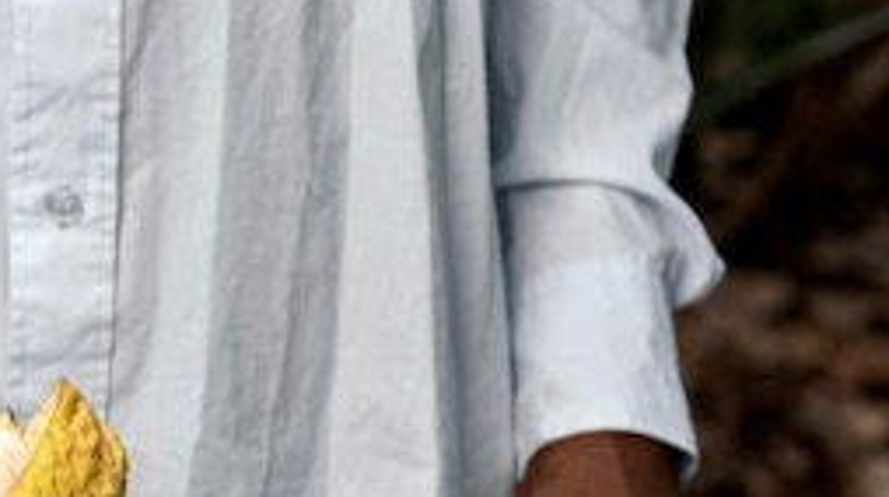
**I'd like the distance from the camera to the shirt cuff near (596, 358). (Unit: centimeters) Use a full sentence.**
The distance from the camera to the shirt cuff near (596, 358) is 96.8 centimeters.

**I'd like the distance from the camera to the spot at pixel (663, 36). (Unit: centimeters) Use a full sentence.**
The distance from the camera to the spot at pixel (663, 36) is 97.7 centimeters.

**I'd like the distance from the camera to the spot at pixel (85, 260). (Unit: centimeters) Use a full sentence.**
The distance from the camera to the spot at pixel (85, 260) is 89.1 centimeters.

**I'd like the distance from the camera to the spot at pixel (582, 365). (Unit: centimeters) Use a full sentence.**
The distance from the camera to the spot at pixel (582, 365) is 96.8 centimeters.

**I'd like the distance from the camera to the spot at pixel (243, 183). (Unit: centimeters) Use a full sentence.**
The distance from the camera to the spot at pixel (243, 183) is 89.9 centimeters.

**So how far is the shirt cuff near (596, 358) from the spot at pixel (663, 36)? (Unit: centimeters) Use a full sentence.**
Measured in 3D, the distance from the shirt cuff near (596, 358) to the spot at pixel (663, 36) is 10.0 centimeters.

